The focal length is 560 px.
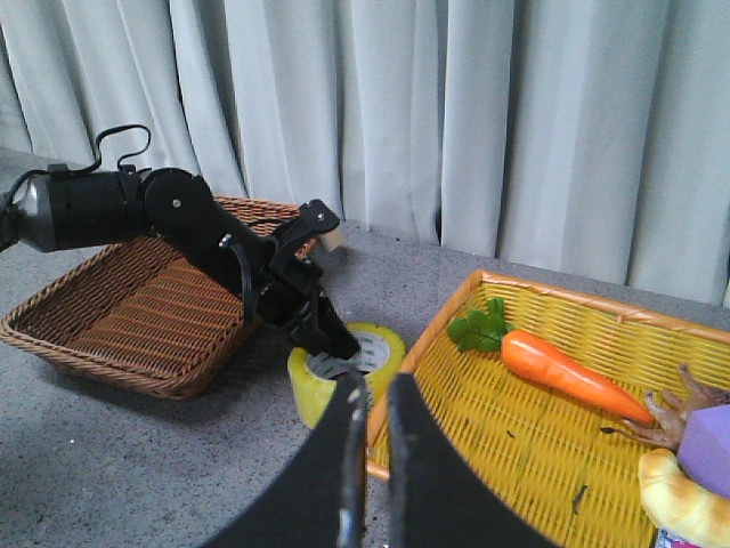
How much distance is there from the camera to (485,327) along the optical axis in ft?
1.829

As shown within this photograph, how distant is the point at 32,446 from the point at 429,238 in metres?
0.521

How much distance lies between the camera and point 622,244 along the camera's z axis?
0.672 metres

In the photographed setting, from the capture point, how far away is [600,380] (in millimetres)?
498

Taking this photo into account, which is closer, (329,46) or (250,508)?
(250,508)

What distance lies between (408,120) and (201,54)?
32.5cm

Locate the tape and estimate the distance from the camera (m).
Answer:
[314, 389], 0.493 m

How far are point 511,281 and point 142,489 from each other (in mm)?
402

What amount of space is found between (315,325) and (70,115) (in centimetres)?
78.1

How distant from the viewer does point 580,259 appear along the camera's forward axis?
0.706 m

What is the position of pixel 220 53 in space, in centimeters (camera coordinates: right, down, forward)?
(-21.2, -29.8, 80.2)

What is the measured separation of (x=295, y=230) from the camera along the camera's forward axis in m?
0.493

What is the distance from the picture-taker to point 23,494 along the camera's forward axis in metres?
0.474

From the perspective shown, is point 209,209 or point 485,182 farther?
point 485,182

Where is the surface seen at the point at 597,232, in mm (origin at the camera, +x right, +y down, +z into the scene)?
(274, -36, 675)

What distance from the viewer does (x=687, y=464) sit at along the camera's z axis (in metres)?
0.445

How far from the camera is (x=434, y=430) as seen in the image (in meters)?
0.087
